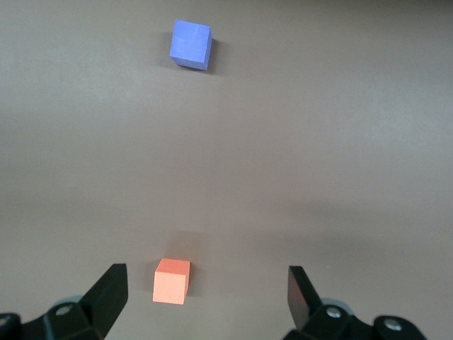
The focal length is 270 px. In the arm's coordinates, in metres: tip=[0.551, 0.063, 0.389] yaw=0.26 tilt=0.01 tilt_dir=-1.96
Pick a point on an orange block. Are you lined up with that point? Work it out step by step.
Orange block: pixel (172, 272)
Going straight down, the gripper lands at: (222, 176)
Gap right in the image ≈ -0.101 m
Gap up in the image ≈ -0.181 m
Image right, in the arm's axes = (cos(yaw), sin(yaw)) = (cos(0.26), sin(0.26)) = (0.966, 0.257)
Image up, in the arm's axes = (-sin(yaw), cos(yaw)) = (-0.257, 0.966)
Move = gap right * image right + gap up * image up = -0.101 * (0.966, 0.257) + (-0.181) * (-0.257, 0.966) = (-0.051, -0.201) m
New position = tip + move = (0.551, 0.063) + (-0.051, -0.201) = (0.500, -0.138) m
Length of the move = sqrt((-0.051)^2 + (-0.201)^2) = 0.207 m
Lined up (within 0.02 m)? 0.207 >= 0.02, so no
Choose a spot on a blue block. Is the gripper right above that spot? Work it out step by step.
Blue block: pixel (192, 38)
Going straight down, the gripper lands at: (222, 176)
Gap right in the image ≈ -0.044 m
Gap up in the image ≈ 0.243 m
Image right, in the arm's axes = (cos(yaw), sin(yaw)) = (cos(0.26), sin(0.26)) = (0.966, 0.257)
Image up, in the arm's axes = (-sin(yaw), cos(yaw)) = (-0.257, 0.966)
Move = gap right * image right + gap up * image up = -0.044 * (0.966, 0.257) + 0.243 * (-0.257, 0.966) = (-0.105, 0.223) m
New position = tip + move = (0.551, 0.063) + (-0.105, 0.223) = (0.446, 0.286) m
Length of the move = sqrt((-0.105)^2 + 0.223^2) = 0.246 m
Lined up (within 0.02 m)? 0.246 >= 0.02, so no
